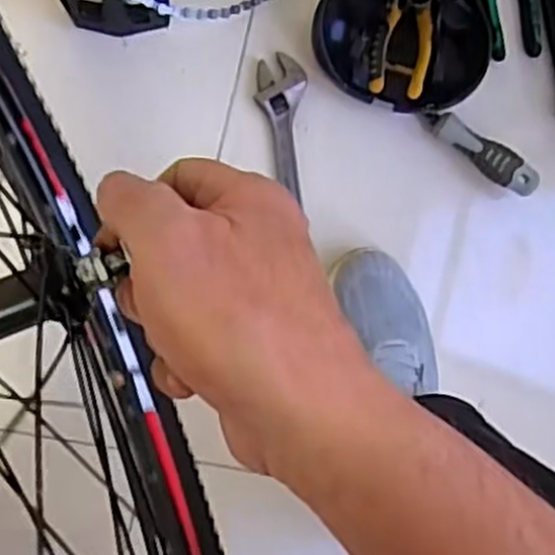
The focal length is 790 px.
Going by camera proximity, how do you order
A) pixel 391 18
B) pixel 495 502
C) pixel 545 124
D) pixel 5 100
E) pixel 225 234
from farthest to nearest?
pixel 545 124 → pixel 391 18 → pixel 5 100 → pixel 225 234 → pixel 495 502

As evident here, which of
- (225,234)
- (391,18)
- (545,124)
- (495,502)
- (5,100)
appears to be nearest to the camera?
(495,502)

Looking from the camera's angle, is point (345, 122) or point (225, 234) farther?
point (345, 122)

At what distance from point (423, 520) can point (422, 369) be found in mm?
490

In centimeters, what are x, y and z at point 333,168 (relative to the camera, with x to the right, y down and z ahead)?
(5.5, -10.5, 76.1)

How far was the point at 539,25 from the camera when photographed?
0.769 metres

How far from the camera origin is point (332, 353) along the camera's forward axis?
9.73 inches

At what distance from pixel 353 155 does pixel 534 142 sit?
0.650 ft

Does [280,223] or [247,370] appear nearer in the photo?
[247,370]

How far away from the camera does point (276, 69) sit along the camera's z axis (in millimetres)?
735

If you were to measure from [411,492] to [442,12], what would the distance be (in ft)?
1.816

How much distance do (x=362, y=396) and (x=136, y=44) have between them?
0.561 meters

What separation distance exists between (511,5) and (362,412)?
2.118 ft

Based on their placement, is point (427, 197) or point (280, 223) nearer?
point (280, 223)

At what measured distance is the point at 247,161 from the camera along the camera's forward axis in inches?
29.25

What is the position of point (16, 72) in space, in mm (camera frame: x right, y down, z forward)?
(-162, -129, 509)

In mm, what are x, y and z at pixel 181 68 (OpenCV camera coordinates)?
(-86, -191, 731)

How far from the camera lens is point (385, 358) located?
27.76 inches

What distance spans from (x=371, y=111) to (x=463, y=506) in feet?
1.858

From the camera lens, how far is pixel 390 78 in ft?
2.391

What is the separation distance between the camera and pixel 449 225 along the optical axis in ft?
2.511

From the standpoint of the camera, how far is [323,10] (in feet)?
2.311

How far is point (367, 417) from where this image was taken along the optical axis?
236mm
